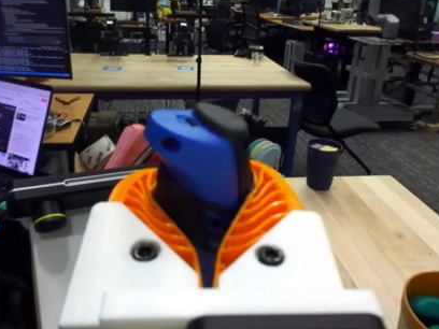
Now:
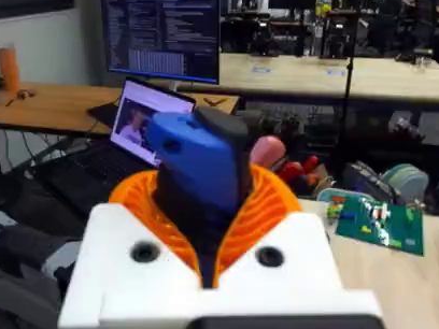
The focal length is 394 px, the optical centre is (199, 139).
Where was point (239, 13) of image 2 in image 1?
[82, 12]
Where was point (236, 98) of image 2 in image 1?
[90, 96]
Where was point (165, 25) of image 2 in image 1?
[1, 15]
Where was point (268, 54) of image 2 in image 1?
[117, 53]
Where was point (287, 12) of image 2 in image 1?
[130, 15]
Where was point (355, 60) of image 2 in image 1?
[202, 56]
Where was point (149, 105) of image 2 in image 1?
out of view
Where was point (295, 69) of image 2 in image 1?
[146, 66]
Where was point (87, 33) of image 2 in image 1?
out of view
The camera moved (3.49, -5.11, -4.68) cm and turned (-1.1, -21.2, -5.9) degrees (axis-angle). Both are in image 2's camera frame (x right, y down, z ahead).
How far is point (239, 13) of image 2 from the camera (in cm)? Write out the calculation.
Match in image 1: (82, 12)
Lens distortion: small
With the camera's turn undone = (82, 12) rotated by (1.1, 21.2, 5.9) degrees = (244, 4)
Disparity in y = 4 - 13 = -9 px, too small to triangulate
Depth by eye ≈ 399.4 cm
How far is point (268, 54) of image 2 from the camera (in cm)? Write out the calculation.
Match in image 1: (117, 53)
Lens distortion: small
With the camera's turn undone = (117, 53) rotated by (1.1, 21.2, 5.9) degrees = (274, 45)
Disparity in y = 45 - 54 = -9 px, too small to triangulate
Depth by eye ≈ 295.4 cm
